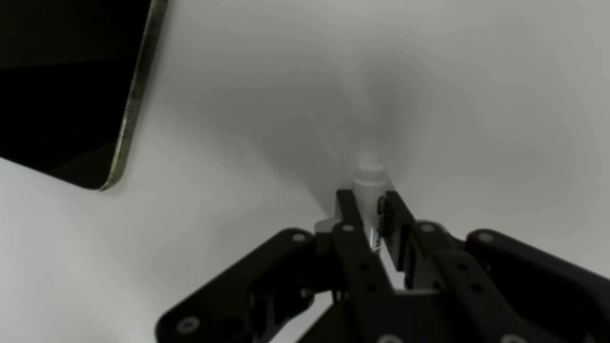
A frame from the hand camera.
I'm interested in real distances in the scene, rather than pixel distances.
How far from point (183, 70) is point (81, 36)?
Answer:
Estimated: 4.1 centimeters.
Tell me the distance from the camera to point (181, 28).
Answer:
14.7 centimeters.
At which pixel can you see the phone, and how far away, in cm?
Answer:
(62, 105), 15.3 centimeters
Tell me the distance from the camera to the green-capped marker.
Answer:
There isn't a green-capped marker in this view.
Let me know the depth of the slim whitish cylindrical marker.
Answer:
Somewhere near 16.0 centimeters.
